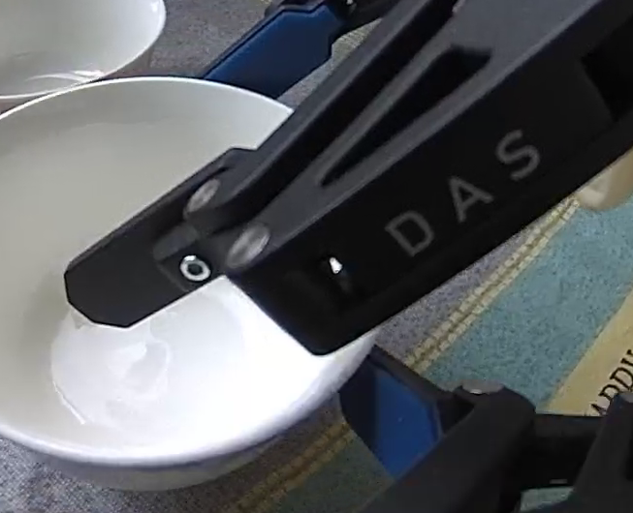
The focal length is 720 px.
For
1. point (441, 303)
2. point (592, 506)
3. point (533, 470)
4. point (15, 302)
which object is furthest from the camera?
point (441, 303)

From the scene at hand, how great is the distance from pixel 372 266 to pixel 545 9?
3.7 cm

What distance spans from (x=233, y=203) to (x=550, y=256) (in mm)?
195

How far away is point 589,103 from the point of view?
0.250 ft

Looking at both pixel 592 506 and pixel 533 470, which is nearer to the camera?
pixel 592 506

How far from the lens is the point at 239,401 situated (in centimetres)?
16.1

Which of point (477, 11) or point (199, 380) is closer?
point (477, 11)

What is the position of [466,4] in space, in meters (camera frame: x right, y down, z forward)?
(0.022, -0.034, 0.094)

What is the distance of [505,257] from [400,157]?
19.6 cm

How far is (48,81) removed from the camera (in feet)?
0.961

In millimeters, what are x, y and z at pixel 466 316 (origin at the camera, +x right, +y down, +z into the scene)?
(52, 21, 245)

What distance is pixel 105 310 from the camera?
0.132 metres

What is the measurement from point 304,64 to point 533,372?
0.126 m

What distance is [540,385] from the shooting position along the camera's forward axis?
229 millimetres

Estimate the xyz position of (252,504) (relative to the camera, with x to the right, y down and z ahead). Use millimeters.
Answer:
(-15, 66, 186)

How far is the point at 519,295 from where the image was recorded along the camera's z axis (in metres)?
0.254

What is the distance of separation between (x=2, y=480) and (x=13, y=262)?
0.061 m

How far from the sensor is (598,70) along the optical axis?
0.251 ft

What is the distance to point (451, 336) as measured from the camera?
238 millimetres

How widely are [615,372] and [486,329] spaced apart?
5.0 centimetres

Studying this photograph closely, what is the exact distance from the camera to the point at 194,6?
0.363 meters

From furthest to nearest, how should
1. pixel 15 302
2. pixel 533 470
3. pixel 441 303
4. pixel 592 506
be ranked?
pixel 441 303
pixel 15 302
pixel 533 470
pixel 592 506

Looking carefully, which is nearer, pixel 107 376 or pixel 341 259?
pixel 341 259
